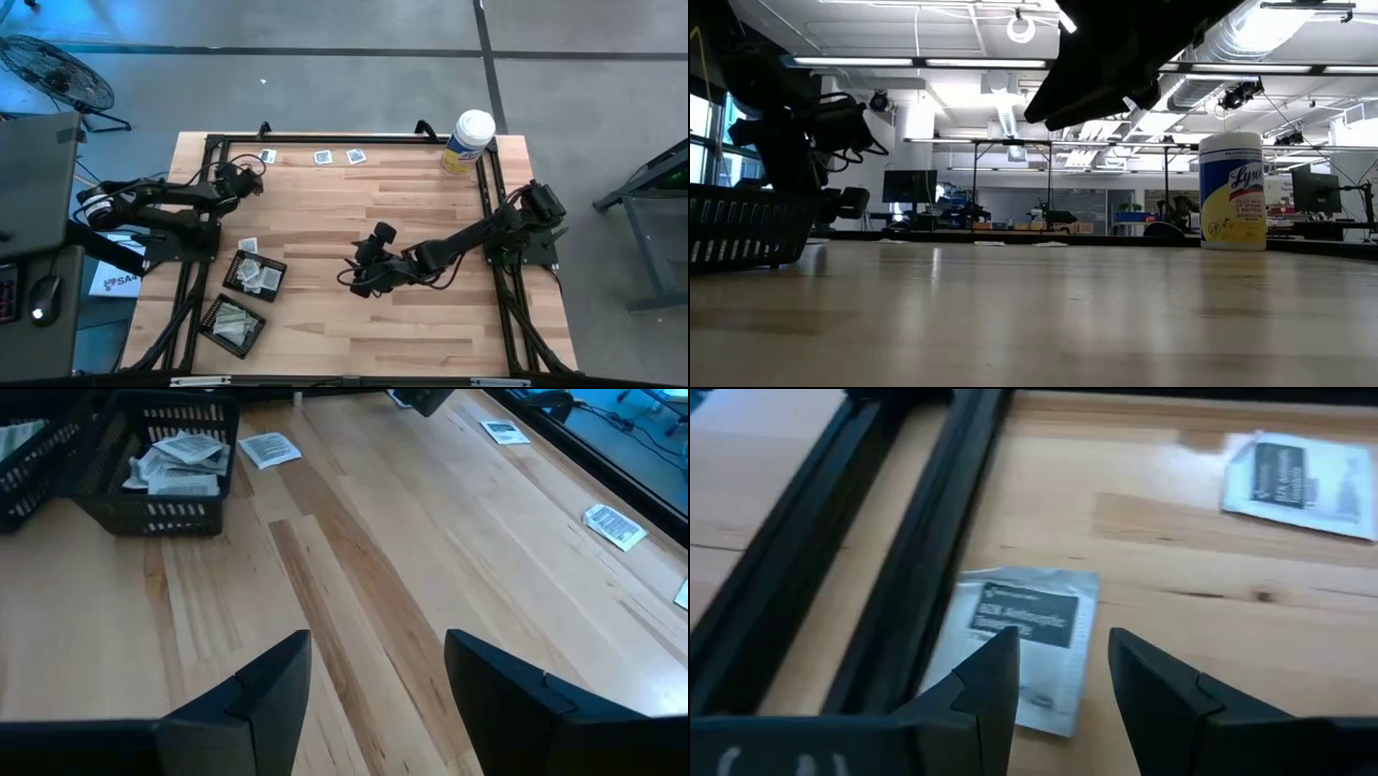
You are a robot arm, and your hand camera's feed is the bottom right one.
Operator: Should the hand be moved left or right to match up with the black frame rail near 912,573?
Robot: Left.
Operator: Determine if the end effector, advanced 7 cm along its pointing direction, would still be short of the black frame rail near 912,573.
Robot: No.
